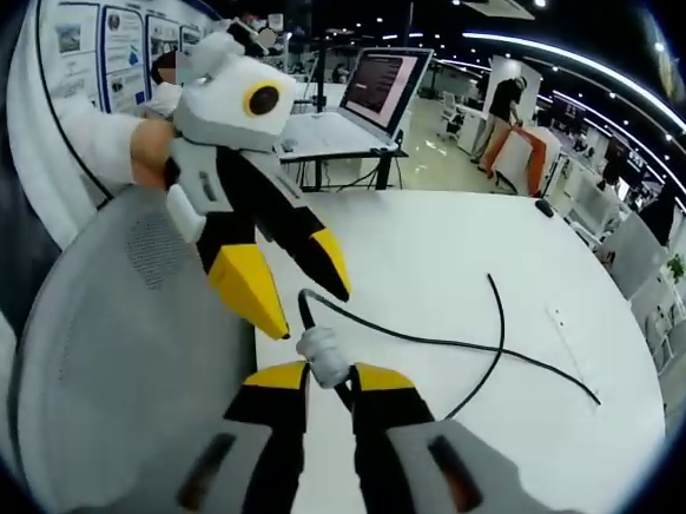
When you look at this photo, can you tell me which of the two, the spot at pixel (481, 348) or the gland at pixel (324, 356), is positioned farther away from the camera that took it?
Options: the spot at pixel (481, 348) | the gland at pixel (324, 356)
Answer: the spot at pixel (481, 348)
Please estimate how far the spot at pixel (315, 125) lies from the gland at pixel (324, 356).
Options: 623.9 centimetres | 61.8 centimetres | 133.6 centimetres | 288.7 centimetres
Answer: 61.8 centimetres
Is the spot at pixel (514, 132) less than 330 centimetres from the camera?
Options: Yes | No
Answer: Yes
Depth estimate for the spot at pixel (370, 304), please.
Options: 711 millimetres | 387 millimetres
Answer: 387 millimetres
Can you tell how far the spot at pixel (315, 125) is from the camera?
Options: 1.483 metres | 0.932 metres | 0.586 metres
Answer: 0.586 metres
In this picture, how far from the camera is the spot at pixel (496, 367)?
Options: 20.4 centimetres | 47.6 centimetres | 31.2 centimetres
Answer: 31.2 centimetres
